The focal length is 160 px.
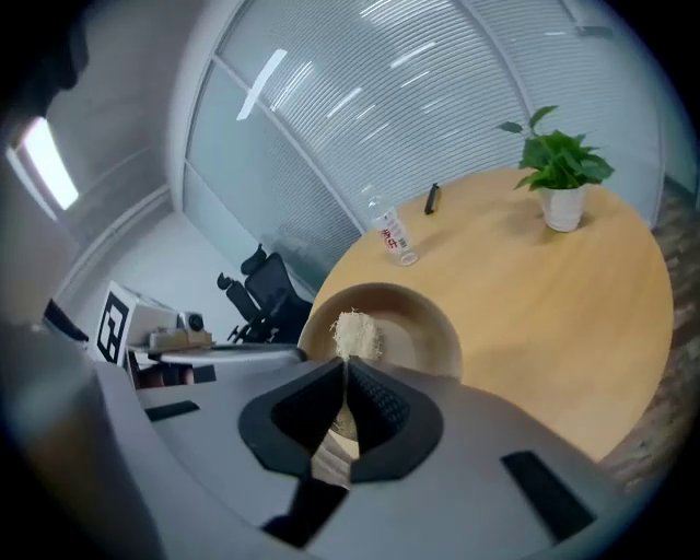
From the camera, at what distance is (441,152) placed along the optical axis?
0.595 metres

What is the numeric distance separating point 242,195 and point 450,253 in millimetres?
1649

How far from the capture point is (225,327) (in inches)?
80.39

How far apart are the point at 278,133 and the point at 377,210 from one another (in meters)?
0.979

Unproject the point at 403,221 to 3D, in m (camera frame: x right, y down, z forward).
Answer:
(0.227, -0.236, 0.663)

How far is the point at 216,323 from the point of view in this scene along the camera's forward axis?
1977mm

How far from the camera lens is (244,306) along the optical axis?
1.749 meters

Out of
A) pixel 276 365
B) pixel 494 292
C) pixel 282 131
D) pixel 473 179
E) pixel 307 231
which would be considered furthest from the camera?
pixel 307 231

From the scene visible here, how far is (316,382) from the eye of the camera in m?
0.075

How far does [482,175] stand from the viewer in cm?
50.3

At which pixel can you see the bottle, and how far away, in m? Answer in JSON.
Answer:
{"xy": [393, 238], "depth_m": 0.392}

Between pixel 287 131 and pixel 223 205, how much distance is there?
1.177m

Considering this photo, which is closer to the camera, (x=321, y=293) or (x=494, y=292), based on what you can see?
(x=494, y=292)

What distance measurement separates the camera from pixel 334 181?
2.985 feet

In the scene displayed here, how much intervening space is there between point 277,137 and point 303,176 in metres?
0.311

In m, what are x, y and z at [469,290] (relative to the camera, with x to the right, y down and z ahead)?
(0.223, 0.025, 0.267)

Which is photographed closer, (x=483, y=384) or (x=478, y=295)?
(x=483, y=384)

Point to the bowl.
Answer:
(426, 328)

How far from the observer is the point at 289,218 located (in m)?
1.266
